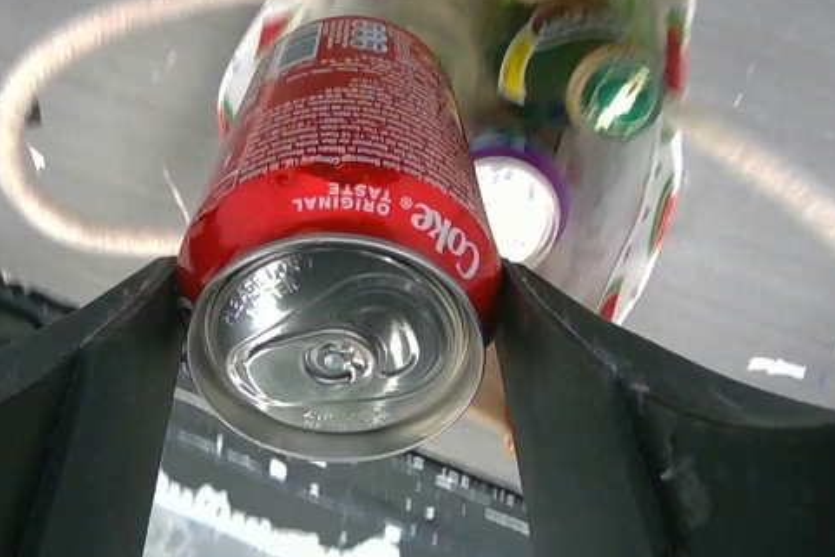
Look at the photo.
[INFO] the can @ 341,262 width: 57 mm
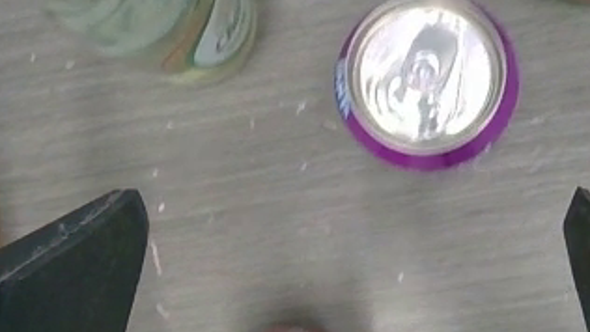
[INFO] the purple can @ 424,66 width: 60 mm
